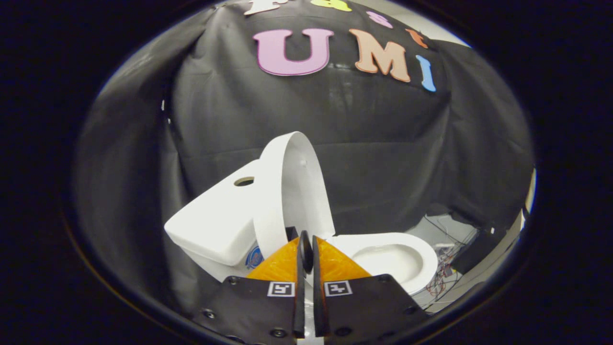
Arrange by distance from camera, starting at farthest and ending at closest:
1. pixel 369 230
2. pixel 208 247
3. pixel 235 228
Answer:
pixel 369 230 → pixel 235 228 → pixel 208 247

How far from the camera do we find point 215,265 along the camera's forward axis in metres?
0.137

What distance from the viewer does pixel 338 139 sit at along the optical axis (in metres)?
0.607

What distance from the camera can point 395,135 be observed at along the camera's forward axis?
0.663m

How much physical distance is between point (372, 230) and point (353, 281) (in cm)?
90.8

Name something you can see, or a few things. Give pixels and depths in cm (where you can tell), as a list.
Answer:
- draped black booth wall (383,158): 69.6 cm
- tank (215,225): 14.4 cm
- floor (431,235): 80.7 cm
- white toilet (300,225)

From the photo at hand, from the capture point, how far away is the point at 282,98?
0.490 meters

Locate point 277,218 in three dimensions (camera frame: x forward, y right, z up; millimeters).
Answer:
(119, -26, -36)

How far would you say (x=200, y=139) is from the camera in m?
0.454

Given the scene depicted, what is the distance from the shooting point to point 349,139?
2.028ft

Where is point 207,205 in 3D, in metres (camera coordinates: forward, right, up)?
(0.183, -0.143, -0.042)

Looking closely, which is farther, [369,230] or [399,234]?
[369,230]

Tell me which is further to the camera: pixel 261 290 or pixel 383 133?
pixel 383 133

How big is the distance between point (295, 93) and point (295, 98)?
2.4 cm

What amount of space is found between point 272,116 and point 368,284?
0.575 meters

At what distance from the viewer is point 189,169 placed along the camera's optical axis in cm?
46.9

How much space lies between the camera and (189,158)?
456 mm

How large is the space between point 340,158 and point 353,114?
22.2cm
